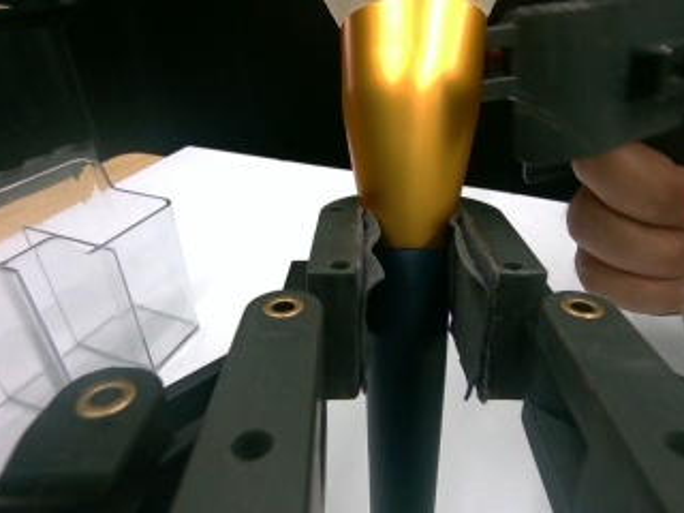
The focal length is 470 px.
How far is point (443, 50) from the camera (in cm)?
7.7
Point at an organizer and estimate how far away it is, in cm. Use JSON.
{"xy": [56, 289], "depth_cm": 18.6}
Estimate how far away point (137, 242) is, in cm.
22.2
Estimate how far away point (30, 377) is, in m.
0.185
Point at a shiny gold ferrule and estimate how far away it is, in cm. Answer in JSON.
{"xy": [411, 39], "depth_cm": 7.6}
